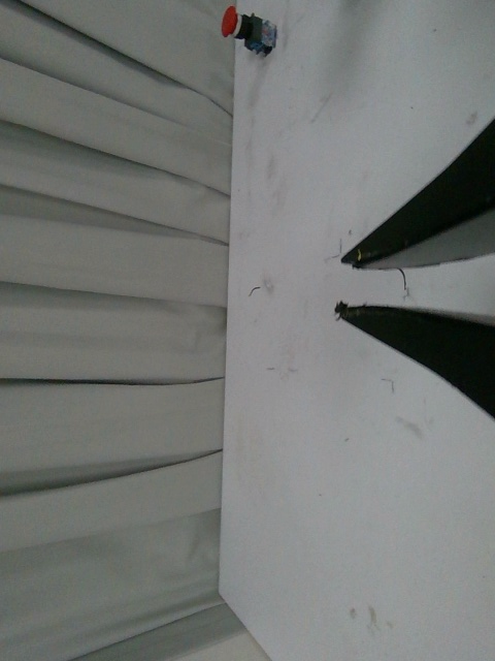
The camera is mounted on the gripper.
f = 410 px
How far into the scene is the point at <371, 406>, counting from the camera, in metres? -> 0.421
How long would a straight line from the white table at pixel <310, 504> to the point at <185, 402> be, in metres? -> 0.250
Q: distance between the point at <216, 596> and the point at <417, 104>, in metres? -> 0.752
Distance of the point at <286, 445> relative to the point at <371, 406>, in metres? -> 0.165
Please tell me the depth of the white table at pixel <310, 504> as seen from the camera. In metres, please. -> 0.499
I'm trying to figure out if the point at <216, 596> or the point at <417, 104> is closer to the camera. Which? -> point at <417, 104>
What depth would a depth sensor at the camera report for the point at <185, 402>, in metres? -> 0.646
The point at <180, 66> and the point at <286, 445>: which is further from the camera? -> point at <180, 66>
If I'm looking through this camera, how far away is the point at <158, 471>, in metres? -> 0.614
